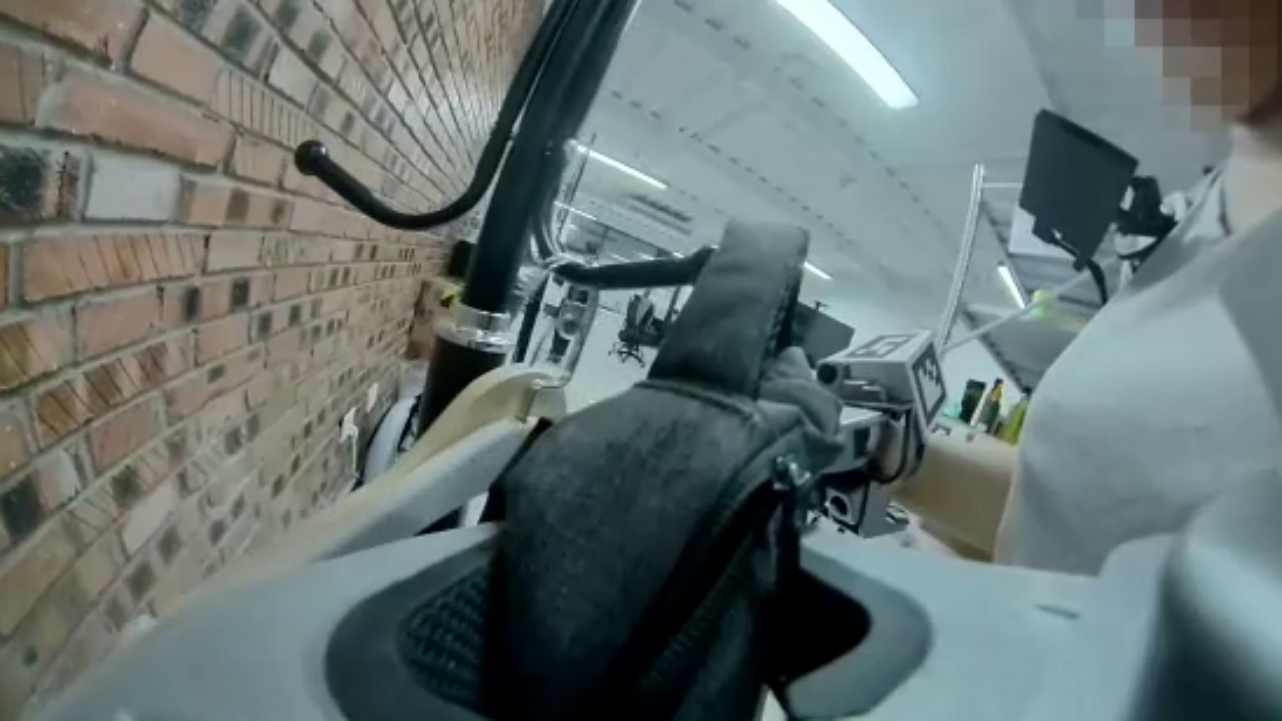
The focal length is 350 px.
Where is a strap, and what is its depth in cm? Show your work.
Position in the image: (726, 333)
Endpoints: (694, 286), (782, 332)
Apparent size = √((782 − 694)² + (332 − 286)²) = 99 px
Actual size ≈ 3.1 cm
Distance from the camera = focal length × actual size ÷ apparent size = 350 × 3.1 ÷ 99 = 11.0 cm
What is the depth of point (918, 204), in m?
2.708
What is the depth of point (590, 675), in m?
0.077
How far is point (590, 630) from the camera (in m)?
0.079
